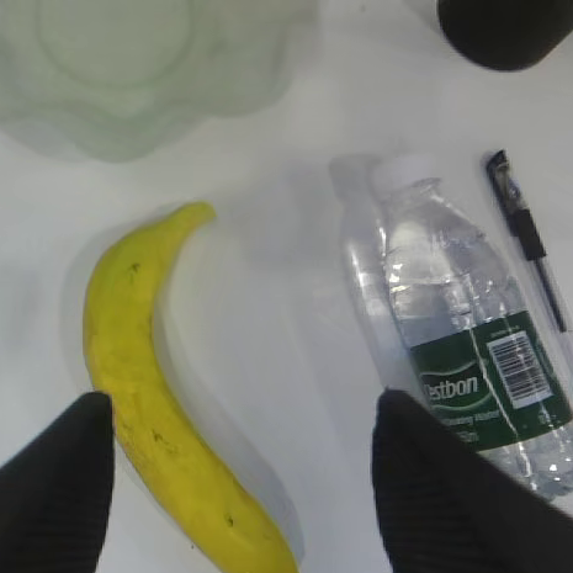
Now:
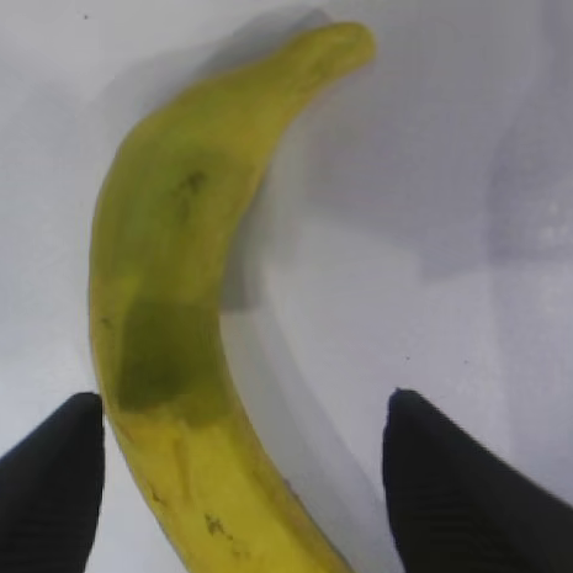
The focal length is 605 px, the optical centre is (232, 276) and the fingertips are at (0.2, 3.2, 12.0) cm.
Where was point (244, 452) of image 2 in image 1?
[169, 399]
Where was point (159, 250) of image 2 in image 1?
[120, 298]
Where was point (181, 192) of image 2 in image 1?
[129, 271]
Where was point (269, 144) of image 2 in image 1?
[169, 252]
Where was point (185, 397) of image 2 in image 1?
[136, 369]
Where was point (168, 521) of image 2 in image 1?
[132, 439]
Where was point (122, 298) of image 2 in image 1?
[103, 321]
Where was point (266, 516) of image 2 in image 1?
[186, 432]
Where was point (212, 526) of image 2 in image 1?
[156, 437]
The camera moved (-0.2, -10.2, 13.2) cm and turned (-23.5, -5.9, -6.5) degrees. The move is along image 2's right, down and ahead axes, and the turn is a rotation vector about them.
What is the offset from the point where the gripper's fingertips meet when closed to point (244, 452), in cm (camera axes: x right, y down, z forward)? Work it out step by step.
Match in image 1: (169, 399)
Lens distortion: small
Without the rotation = (169, 399) rotated by (23.5, 5.9, 6.5) degrees = (233, 143)
Parallax in y = 143 − 452 = -309 px
Pixels from centre = 143 − 276 = -133 px
Depth = (focal length × move down − pixels from centre × move ahead) / parallax = (605 × (-10.2) − (-133) × 13.2) / (-309) = (-6171 − (-1755.6)) / (-309) = -4415.4 / (-309) = 14.3 cm
Right of the camera = (x − centre x) × depth / focal length = (244 − 232) × 14.3 / 605 = 0.3 cm
Down from the camera = (y − centre y) × depth / focal length = (452 − 276) × 14.3 / 605 = 4.2 cm
Offset = (right, down, depth) − fingertips = (0.3, 4.2, 14.3) − (0.2, 3.2, 12.0) = (0.1, 1.0, 2.3) cm
Is that point where the fingertips would close? no
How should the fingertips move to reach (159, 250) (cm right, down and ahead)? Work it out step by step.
Match in image 1: (120, 298)
Lens distortion: small
Without the rotation = (120, 298) rotated by (23.5, 5.9, 6.5) degrees = (191, 30)
Parallax in y = 30 − 250 = -220 px
Pixels from centre = 30 − 276 = -246 px
Depth = (focal length × move down − pixels from centre × move ahead) / parallax = (605 × (-10.2) − (-246) × 13.2) / (-220) = (-6171 − (-3247.2)) / (-220) = -2923.8 / (-220) = 13.3 cm
Right of the camera = (x − centre x) × depth / focal length = (159 − 232) × 13.3 / 605 = -1.6 cm
Down from the camera = (y − centre y) × depth / focal length = (250 − 276) × 13.3 / 605 = -0.6 cm
Offset = (right, down, depth) − fingertips = (-1.6, -0.6, 13.3) − (0.2, 3.2, 12.0) = (-1.8, -3.8, 1.3) cm
Is that point where the fingertips would close? no
